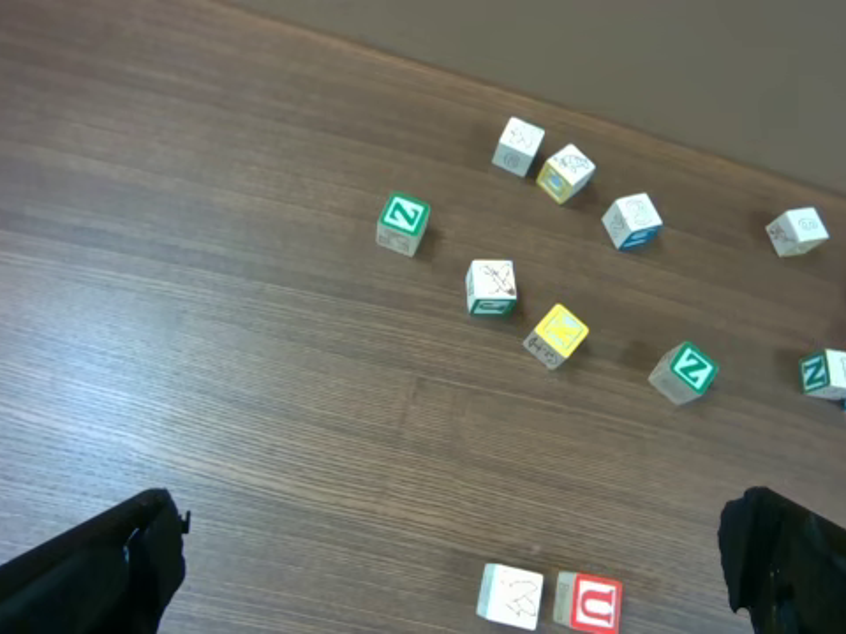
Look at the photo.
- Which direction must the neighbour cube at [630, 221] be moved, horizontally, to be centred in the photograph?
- Left.
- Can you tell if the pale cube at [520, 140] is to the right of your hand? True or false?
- True.
